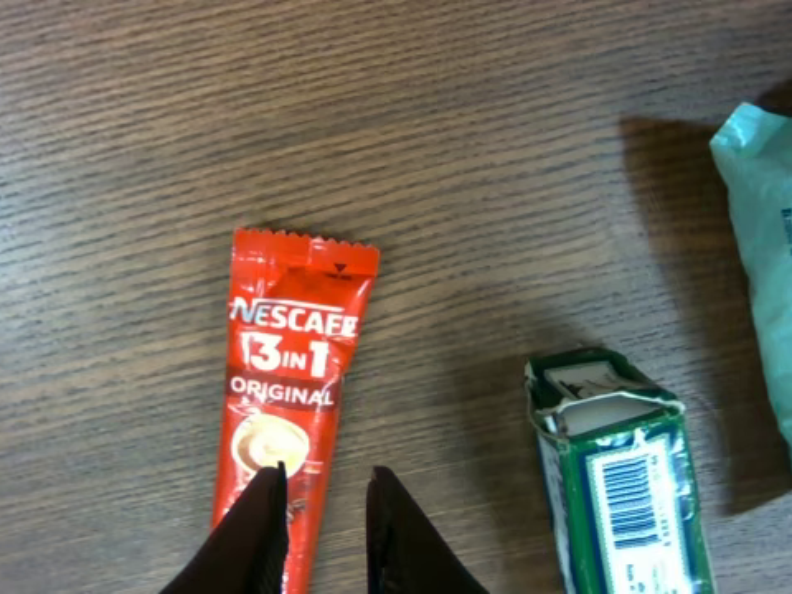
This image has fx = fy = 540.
<question>what's the forward distance to the large green packet at pixel column 787, row 159 from the fingertips along the gripper's axis
Give it in millimetres. A rough figure will do.</question>
<answer>about 40 mm</answer>
<question>is the large green packet at pixel column 787, row 159 left of the jaws
Return a boolean.</question>
<answer>false</answer>
